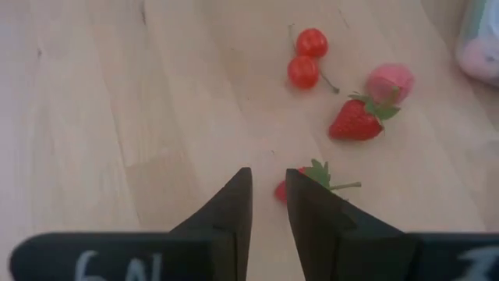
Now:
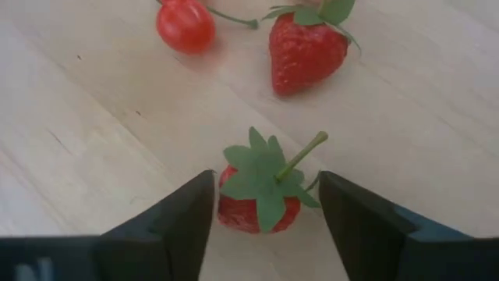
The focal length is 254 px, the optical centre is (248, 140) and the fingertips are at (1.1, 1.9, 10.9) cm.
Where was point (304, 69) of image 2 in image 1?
[353, 131]
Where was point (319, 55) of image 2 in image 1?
[364, 129]
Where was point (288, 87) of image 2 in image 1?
[339, 134]
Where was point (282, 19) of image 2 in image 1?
[356, 101]
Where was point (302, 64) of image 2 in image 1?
[354, 128]
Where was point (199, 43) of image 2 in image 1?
[306, 85]
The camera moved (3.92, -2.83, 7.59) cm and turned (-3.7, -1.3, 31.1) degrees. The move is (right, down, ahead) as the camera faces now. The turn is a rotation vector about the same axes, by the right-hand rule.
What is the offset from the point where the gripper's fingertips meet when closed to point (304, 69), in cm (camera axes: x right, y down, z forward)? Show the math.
Match in image 1: (353, 131)
Lens distortion: small
Without the rotation = (353, 131) rotated by (3.7, 1.3, -31.1) degrees = (336, 59)
Shift in x = 336 - 304 = 32 px
Pixels from centre = 336 - 248 = 88 px
Depth = (focal length × move right - pixels from centre × move ahead) / shift = (254 × 3.92 - 88 × 7.59) / 32 = (995.68 - 667.92) / 32 = 327.76 / 32 = 10.2 cm
Right of the camera = (x - centre x) × depth / focal length = (304 - 248) × 10.2 / 254 = 2.2 cm
Down from the camera = (y - centre y) × depth / focal length = (69 - 140) × 10.2 / 254 = -2.9 cm
From the fingertips = (right, down, depth) - fingertips = (2.2, -2.9, 10.2) - (1.1, 1.9, 10.9) = (1.1, -4.8, -0.7) cm
Between the fingers? no
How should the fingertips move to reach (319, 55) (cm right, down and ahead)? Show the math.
Match in image 1: (364, 129)
Lens distortion: small, but there's too little parallax to triangulate reliably
Depth ≈ 9.6 cm
Right of the camera = (x - centre x) × depth / focal length = (319 - 248) × 9.6 / 254 = 2.7 cm
Down from the camera = (y - centre y) × depth / focal length = (55 - 140) × 9.6 / 254 = -3.2 cm
From the fingertips = (right, down, depth) - fingertips = (2.7, -3.2, 9.6) - (1.1, 1.9, 10.9) = (1.6, -5.1, -1.3) cm
Between the fingers? no
